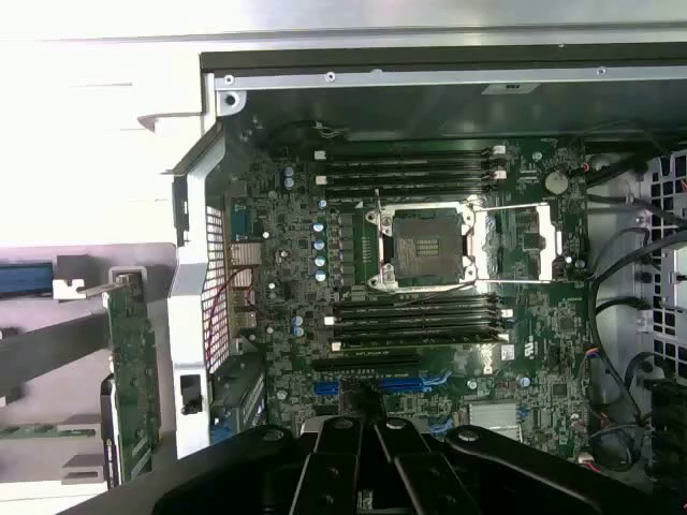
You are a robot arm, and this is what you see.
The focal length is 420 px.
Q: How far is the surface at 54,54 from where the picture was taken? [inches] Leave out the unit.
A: 14.4
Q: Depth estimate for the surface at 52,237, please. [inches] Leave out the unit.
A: 14.6
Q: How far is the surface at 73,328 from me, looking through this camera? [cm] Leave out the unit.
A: 32.1
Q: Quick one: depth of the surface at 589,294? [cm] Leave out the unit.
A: 36.2
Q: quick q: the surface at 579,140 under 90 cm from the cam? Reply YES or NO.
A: YES.
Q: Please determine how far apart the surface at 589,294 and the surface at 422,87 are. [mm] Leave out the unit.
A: 255
